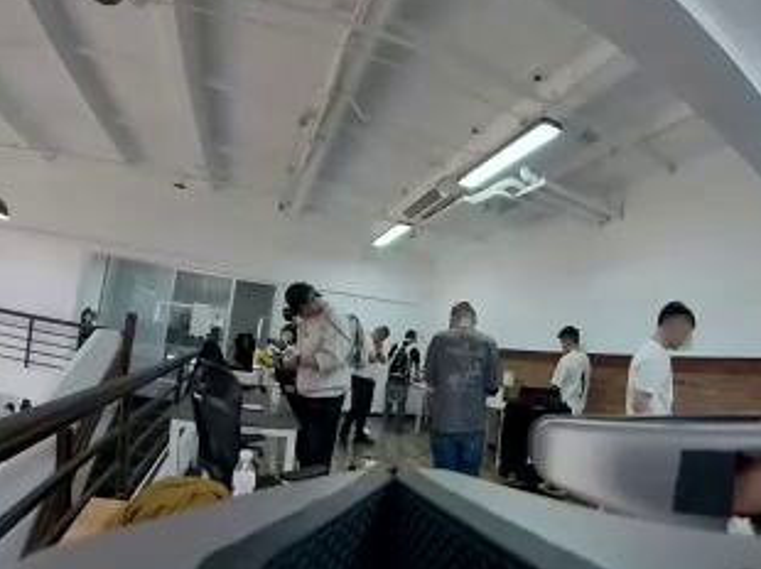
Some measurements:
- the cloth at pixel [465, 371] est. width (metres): 0.516
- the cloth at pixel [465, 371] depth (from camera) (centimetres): 231.3
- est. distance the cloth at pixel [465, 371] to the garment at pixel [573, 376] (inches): 68.3
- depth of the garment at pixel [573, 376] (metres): 3.389
